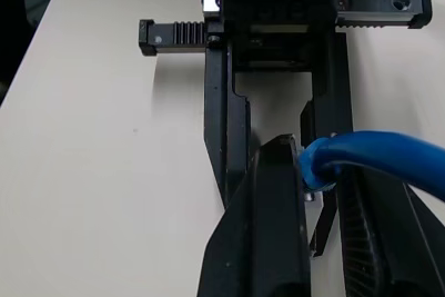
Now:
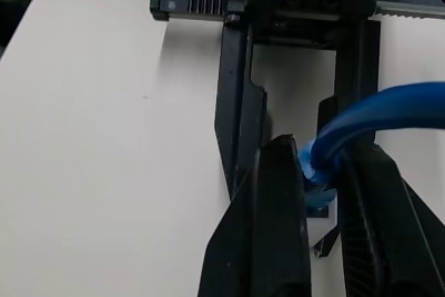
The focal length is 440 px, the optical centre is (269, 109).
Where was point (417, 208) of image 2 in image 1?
on the gripper
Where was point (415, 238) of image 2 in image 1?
on the gripper
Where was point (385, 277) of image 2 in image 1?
on the gripper
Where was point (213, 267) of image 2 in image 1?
on the gripper
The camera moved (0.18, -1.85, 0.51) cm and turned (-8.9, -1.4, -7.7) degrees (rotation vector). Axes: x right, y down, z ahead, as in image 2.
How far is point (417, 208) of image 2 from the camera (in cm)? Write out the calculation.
In image 1: it moves with the camera, so can't triangulate
Depth ~ 7.0 cm
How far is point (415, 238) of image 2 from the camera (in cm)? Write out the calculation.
In image 1: it moves with the camera, so can't triangulate
Depth ~ 6.4 cm
